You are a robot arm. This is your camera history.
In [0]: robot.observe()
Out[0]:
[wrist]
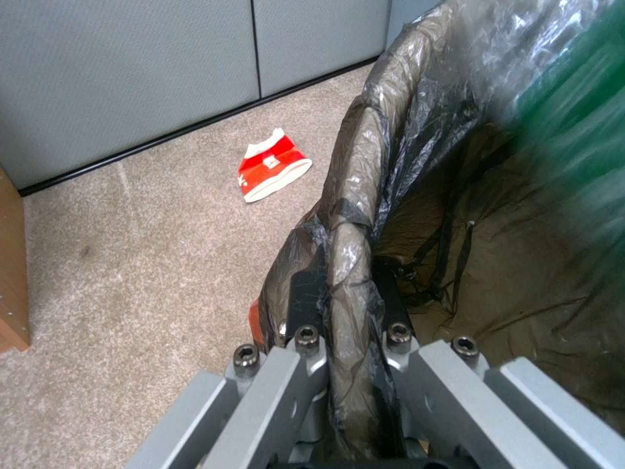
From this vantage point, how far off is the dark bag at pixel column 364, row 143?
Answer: 125 mm
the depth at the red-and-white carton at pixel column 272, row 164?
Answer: 722 mm
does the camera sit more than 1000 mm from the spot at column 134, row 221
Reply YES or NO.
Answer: NO
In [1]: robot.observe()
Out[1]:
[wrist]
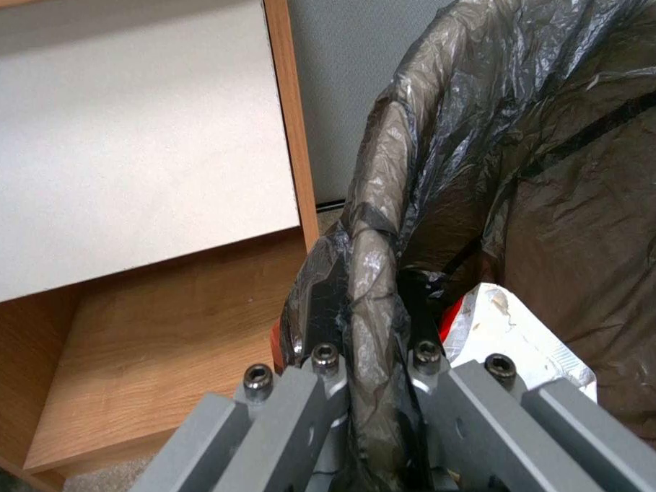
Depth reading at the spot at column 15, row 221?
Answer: 234 mm
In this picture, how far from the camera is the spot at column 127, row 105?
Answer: 194 mm
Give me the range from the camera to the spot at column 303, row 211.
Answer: 281 mm
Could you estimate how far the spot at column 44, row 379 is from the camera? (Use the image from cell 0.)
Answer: 475 mm
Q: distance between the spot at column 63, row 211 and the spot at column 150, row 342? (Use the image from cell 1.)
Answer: 284 mm
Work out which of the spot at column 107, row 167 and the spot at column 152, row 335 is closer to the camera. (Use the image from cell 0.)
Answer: the spot at column 152, row 335
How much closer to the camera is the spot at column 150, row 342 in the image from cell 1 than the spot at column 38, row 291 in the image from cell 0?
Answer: 73 mm
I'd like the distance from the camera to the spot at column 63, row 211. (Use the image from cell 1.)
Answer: 235 mm
